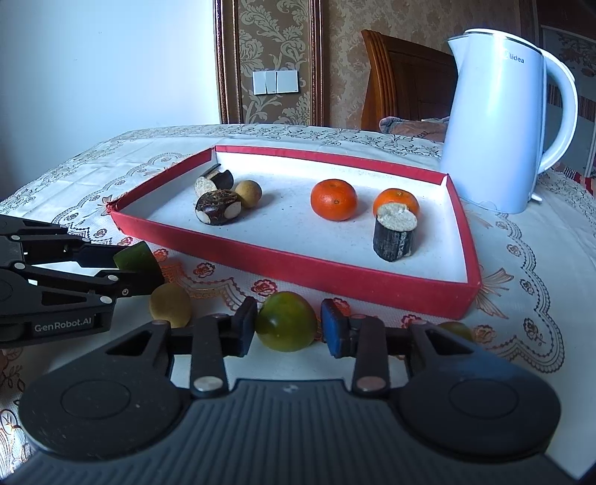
Operator: Would `dist(the green fruit near (286, 320)) > dist(the white kettle near (493, 157))` evaluate to true, with dist measured from the camera?
Robot: no
Operator: After swapping the green fruit near (286, 320) with the white kettle near (493, 157), is the white kettle near (493, 157) on the right or left side of the green fruit near (286, 320), as seen by the camera?
Robot: left
Operator: Should someone behind the camera, looking the same way, grab the white kettle near (493, 157) with their left or right hand if they want to reach across their body?
Robot: left
Operator: Would it be correct to say the green fruit near (286, 320) sits farther from the lens than the orange near (334, 201)?
Robot: no
Operator: With scissors working up from the picture's bottom, which of the white kettle near (493, 157) or the green fruit near (286, 320) do they reach first?
Robot: the green fruit
Operator: Which is nearer to bumping into the top border of the picture: the green fruit near (286, 320) or the white kettle near (493, 157)?
Robot: the white kettle
